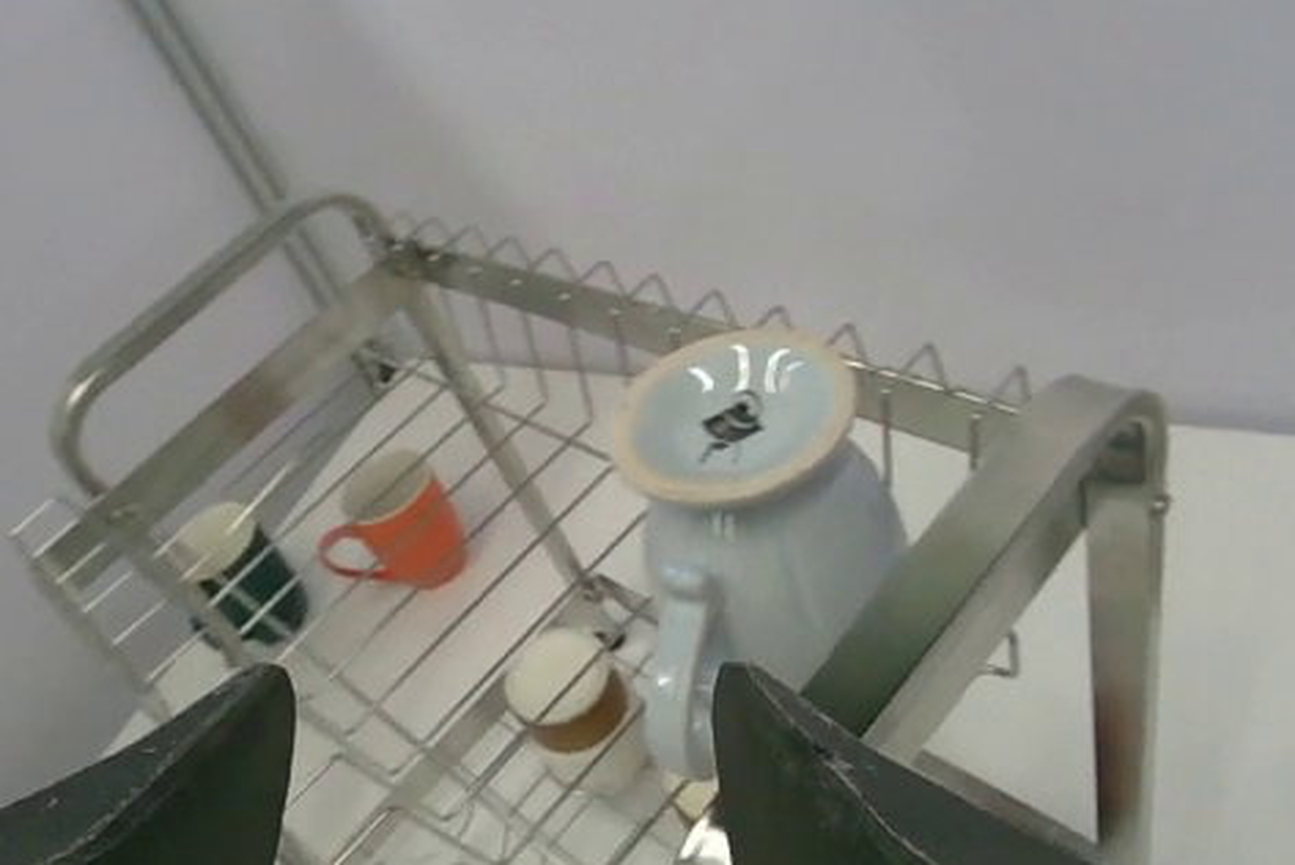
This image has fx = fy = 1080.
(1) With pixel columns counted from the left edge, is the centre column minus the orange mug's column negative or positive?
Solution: positive
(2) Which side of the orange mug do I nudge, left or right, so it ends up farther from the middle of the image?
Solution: right
